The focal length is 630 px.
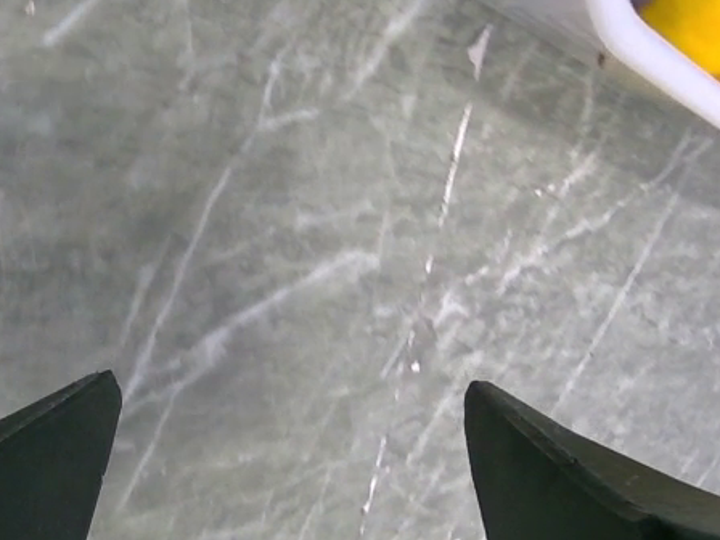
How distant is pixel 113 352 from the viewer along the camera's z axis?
9.44 inches

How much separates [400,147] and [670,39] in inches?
4.71

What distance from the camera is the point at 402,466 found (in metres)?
0.354

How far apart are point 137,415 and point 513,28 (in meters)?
0.256

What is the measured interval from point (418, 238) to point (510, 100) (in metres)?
0.087

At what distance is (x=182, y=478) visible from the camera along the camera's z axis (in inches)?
10.68

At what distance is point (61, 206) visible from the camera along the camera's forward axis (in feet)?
0.714

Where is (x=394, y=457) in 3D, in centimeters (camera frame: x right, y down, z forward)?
(1.9, 10.5, 34.8)

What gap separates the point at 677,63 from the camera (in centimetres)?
22.7

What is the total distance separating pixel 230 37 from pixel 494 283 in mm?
198

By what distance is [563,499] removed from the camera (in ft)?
0.294

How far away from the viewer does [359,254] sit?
0.986ft

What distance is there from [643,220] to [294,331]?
268 millimetres

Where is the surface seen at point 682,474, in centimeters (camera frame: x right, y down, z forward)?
(29.1, 18.6, 57.4)

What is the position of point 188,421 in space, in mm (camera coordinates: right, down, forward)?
(-75, 66, 267)

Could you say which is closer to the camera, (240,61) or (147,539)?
(240,61)

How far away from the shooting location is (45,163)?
0.695ft

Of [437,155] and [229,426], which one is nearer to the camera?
[229,426]

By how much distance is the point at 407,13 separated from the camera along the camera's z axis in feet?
0.939

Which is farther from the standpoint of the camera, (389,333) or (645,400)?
(645,400)

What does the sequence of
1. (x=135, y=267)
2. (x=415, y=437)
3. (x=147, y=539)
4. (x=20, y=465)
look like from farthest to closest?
(x=415, y=437), (x=147, y=539), (x=135, y=267), (x=20, y=465)

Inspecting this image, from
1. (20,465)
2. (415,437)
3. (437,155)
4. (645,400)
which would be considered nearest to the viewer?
(20,465)
